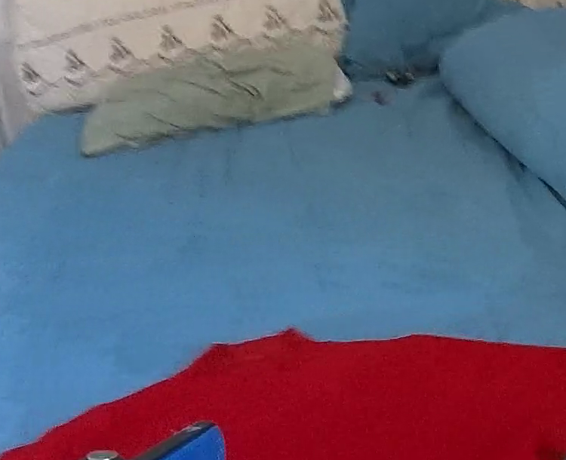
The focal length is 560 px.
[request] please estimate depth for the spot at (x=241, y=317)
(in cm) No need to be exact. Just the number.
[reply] 62
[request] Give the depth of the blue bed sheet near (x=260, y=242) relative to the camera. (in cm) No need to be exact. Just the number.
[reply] 76
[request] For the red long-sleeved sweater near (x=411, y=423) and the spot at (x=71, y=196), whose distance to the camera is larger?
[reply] spot at (x=71, y=196)
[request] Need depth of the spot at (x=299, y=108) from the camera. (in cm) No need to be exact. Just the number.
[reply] 124
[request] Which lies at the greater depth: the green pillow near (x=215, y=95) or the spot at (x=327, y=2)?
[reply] spot at (x=327, y=2)
